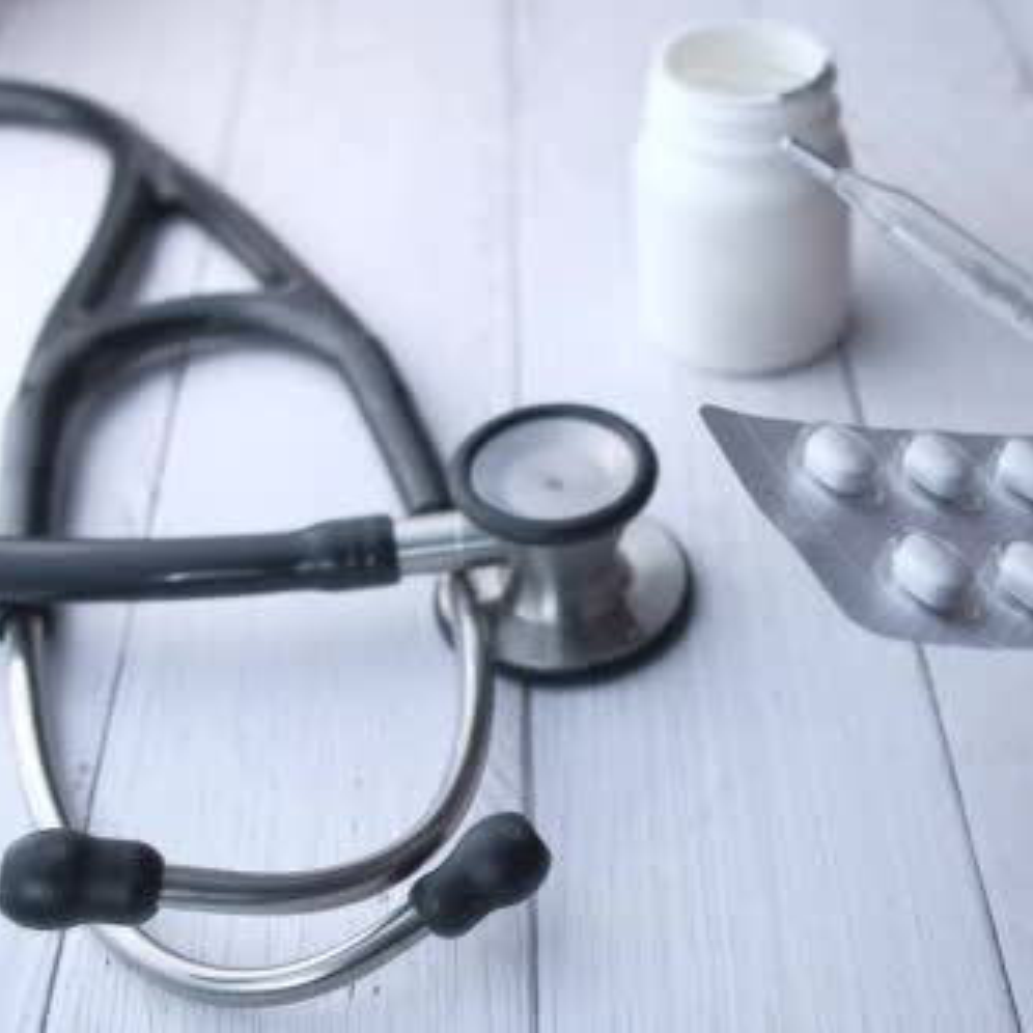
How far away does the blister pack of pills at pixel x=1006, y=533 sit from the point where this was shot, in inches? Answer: 15.0 in
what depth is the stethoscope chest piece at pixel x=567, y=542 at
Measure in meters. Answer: 0.388 m
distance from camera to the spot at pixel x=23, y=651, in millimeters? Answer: 387 mm
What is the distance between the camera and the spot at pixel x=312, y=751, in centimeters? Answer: 39.3 cm
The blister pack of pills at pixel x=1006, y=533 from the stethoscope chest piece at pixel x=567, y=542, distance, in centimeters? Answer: 7.1 cm
